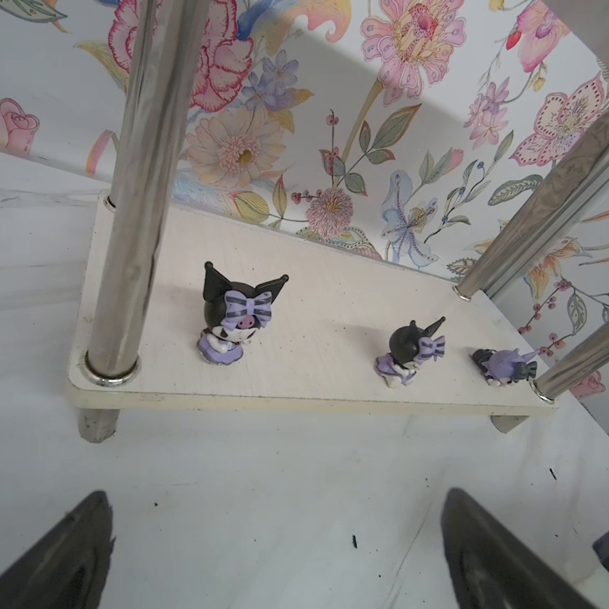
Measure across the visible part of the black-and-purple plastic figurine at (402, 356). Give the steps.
Physical size ≈ 6.0 cm
Edge pixels: (380, 375), (439, 327)
Apparent size = √((439 − 380)² + (375 − 327)²) = 76 px
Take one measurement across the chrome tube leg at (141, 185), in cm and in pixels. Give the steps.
Physical size ≈ 2.2 cm
Edge pixels: (115, 180), (170, 191)
Apparent size = √((170 − 115)² + (191 − 180)²) = 56 px
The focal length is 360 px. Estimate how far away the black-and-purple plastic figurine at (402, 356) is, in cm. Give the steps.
Distance = focal length × physical size ÷ apparent size = 360 × 6.0 ÷ 76 = 28.4 cm
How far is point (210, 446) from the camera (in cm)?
26.6
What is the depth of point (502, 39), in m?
0.502
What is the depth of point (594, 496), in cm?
43.7
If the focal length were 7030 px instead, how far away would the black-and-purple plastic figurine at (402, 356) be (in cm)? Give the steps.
Distance = focal length × physical size ÷ apparent size = 7030 × 6.0 ÷ 76 = 555.0 cm
